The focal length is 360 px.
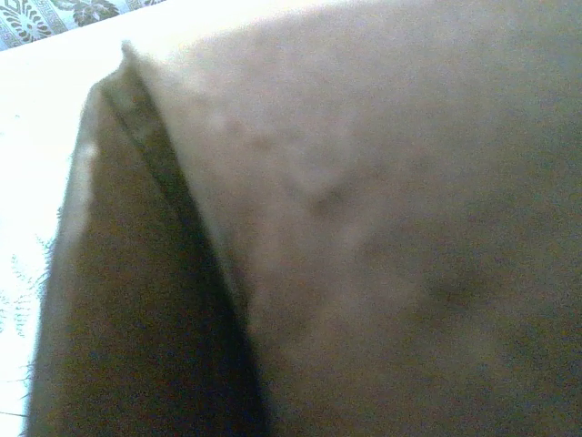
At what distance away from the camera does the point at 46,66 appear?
1.138ft

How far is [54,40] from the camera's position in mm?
376

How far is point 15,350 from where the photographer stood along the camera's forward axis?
18.0 cm

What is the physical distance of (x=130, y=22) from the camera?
1.224 ft

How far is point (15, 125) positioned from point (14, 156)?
43 mm

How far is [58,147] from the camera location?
0.886 feet

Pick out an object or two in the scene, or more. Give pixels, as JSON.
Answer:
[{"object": "paper box", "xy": [382, 228]}]

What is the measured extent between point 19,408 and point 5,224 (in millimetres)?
126

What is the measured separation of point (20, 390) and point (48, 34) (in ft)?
1.298

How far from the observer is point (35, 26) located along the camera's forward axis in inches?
15.30

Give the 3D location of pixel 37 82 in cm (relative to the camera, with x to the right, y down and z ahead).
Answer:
(-24.3, -12.9, 33.2)

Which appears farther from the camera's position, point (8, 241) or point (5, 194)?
point (5, 194)

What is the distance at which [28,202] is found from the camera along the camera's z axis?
0.241 metres

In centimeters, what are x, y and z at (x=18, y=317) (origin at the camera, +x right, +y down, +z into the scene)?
(-15.0, 5.3, 19.1)

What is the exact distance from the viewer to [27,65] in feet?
1.162

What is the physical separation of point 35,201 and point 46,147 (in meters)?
0.056
